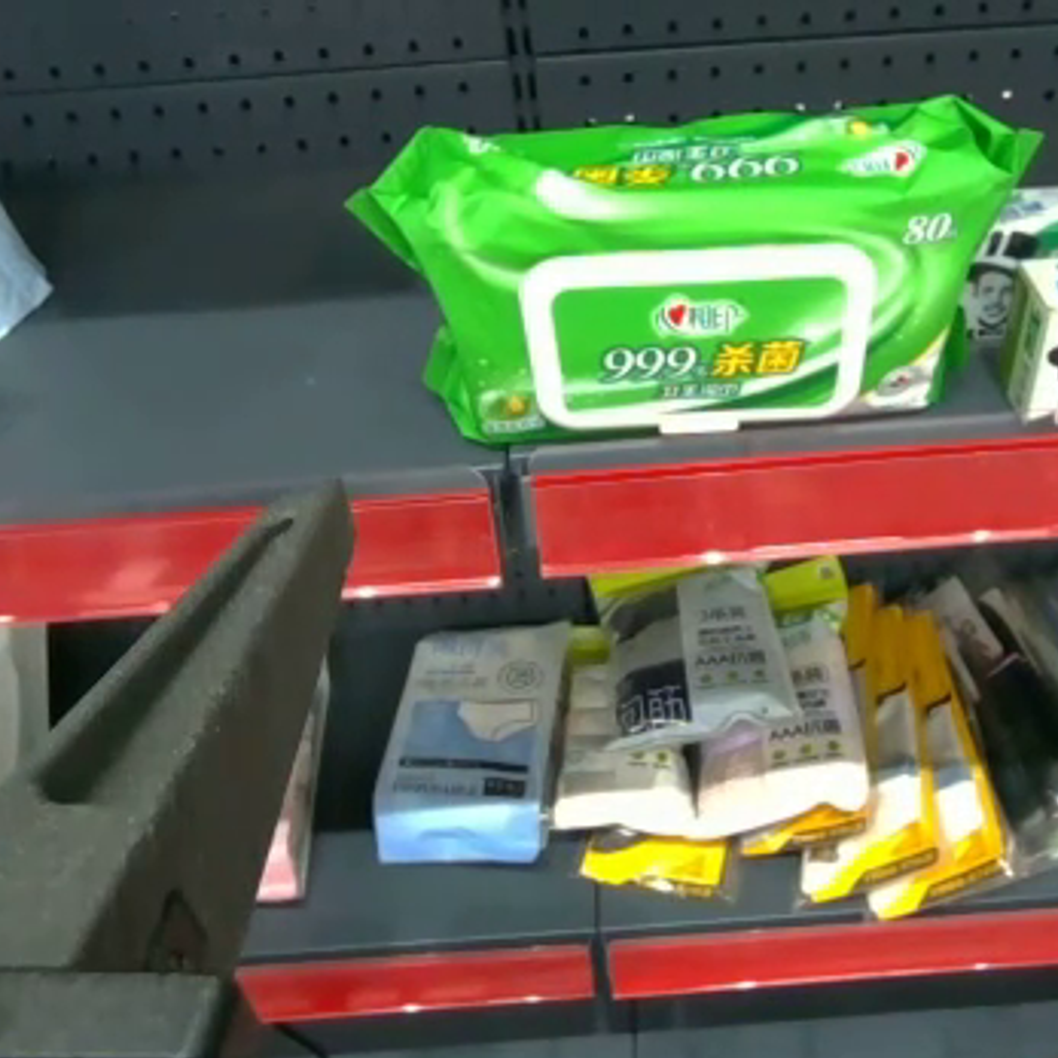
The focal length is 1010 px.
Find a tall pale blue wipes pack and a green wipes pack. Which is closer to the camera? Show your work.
Tall pale blue wipes pack: pixel (464, 766), depth ~ 72.6 cm
Green wipes pack: pixel (696, 275), depth ~ 32.4 cm
Comparison: 32.4 < 72.6
Closer to the camera: green wipes pack
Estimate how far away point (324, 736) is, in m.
0.786
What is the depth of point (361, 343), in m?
0.460
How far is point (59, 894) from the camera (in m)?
0.074
